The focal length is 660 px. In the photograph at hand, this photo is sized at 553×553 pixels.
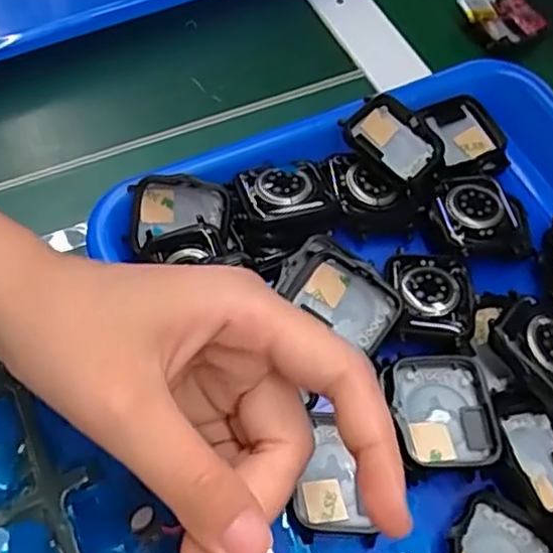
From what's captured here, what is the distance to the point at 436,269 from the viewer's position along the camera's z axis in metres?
0.301

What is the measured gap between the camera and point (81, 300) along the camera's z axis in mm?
189

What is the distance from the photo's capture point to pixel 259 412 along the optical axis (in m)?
0.206

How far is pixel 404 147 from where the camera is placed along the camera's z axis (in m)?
0.320

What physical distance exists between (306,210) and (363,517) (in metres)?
0.122

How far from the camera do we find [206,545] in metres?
0.181

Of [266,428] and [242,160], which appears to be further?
[242,160]

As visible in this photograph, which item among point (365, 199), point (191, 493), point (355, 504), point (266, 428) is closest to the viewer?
point (191, 493)

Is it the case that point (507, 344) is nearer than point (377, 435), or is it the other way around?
point (377, 435)

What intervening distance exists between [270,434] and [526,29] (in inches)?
13.21

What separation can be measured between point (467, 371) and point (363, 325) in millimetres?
44

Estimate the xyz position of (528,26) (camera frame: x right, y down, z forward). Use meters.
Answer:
(0.155, -0.157, 0.423)

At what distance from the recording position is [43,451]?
0.876 ft

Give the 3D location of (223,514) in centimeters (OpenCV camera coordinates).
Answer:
(-1.5, 6.0, 17.7)

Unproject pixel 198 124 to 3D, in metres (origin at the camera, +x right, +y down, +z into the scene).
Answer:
(-0.043, -0.084, 0.357)

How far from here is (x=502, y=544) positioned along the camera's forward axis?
27.0 centimetres

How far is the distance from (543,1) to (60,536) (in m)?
1.847

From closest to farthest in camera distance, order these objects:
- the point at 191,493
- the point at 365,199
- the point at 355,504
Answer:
the point at 191,493 < the point at 355,504 < the point at 365,199

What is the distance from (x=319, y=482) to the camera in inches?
10.57

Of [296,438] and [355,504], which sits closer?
[296,438]

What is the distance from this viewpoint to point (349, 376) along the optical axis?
18.9 cm

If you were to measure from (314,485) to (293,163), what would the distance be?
0.138 meters

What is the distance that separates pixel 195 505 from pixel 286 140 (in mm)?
184
